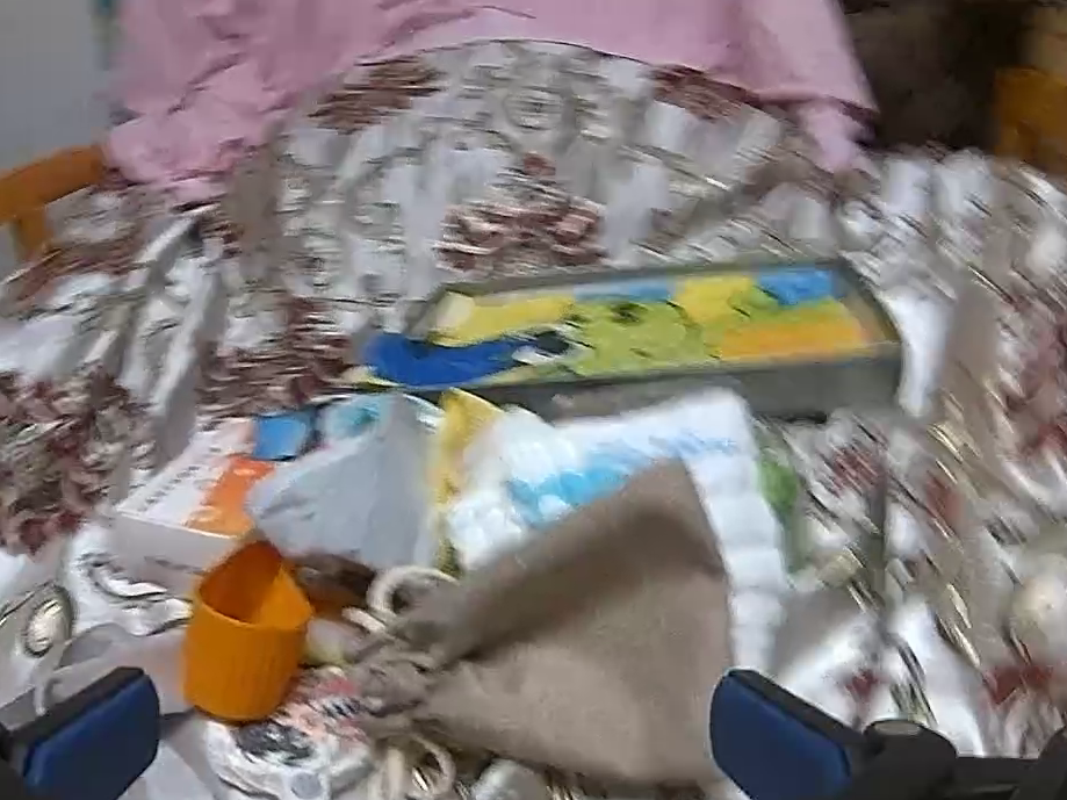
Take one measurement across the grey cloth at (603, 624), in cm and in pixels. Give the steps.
Real span ≈ 11.7 cm
Edges: (396, 624), (729, 624)
Apparent span = 729 − 396 = 333 px
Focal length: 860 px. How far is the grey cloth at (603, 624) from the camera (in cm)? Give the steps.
Depth = focal length × real span ÷ apparent span = 860 × 11.7 ÷ 333 = 30.2 cm
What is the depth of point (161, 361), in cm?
63.3
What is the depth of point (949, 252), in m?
0.51
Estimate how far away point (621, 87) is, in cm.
85.7
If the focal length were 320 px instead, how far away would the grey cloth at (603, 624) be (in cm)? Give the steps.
Depth = focal length × real span ÷ apparent span = 320 × 11.7 ÷ 333 = 11.2 cm
